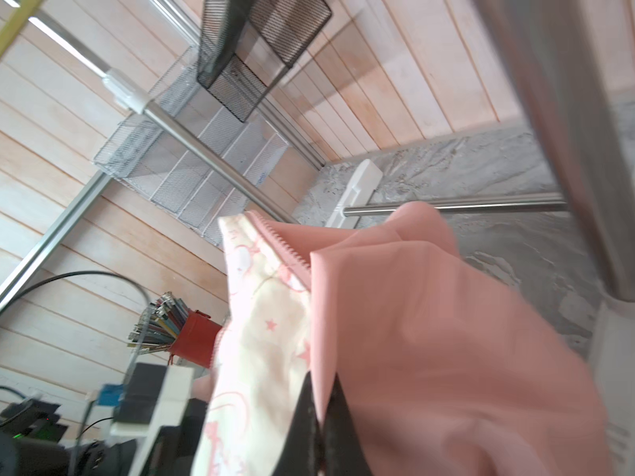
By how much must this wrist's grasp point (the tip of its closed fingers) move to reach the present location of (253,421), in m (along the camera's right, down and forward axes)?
(-0.027, 0.016, 0.007)

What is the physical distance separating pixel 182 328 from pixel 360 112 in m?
0.579

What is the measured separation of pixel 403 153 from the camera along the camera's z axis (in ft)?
1.697

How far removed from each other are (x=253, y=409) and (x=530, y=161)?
36.5cm

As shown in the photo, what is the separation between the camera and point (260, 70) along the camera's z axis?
655 mm

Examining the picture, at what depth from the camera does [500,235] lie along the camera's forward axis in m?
0.281

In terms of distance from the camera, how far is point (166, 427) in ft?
0.787

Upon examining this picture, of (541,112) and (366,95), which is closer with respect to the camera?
(541,112)

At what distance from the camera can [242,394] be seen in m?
0.111

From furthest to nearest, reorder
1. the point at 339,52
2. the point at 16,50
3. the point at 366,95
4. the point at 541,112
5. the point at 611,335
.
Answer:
the point at 16,50 → the point at 366,95 → the point at 339,52 → the point at 611,335 → the point at 541,112

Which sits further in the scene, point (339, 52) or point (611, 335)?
point (339, 52)

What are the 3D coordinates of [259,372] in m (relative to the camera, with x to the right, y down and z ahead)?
(-0.024, 0.052, 0.111)

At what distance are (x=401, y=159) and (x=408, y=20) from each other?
207 millimetres

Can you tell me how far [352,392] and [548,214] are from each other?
27.7cm

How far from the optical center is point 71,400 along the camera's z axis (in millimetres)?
702

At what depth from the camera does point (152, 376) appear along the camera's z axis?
21.2 cm

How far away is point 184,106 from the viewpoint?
0.635 metres

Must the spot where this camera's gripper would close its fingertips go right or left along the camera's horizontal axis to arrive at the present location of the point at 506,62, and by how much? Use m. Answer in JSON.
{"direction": "right", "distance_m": 0.062}

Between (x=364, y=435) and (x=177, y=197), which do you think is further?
(x=177, y=197)

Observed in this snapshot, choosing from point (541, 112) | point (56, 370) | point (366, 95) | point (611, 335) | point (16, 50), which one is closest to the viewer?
point (541, 112)

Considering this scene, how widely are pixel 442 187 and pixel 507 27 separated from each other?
0.330 metres

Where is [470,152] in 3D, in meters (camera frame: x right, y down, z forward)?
(0.225, -0.117, 0.382)

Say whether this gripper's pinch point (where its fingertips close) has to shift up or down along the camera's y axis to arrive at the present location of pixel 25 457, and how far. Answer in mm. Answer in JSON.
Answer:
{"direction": "down", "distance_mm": 89}

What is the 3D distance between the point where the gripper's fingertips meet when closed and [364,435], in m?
0.020

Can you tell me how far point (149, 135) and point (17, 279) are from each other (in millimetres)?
420

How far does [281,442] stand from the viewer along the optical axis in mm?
96

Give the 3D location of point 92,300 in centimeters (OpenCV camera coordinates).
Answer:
(-57.3, 15.0, 69.5)
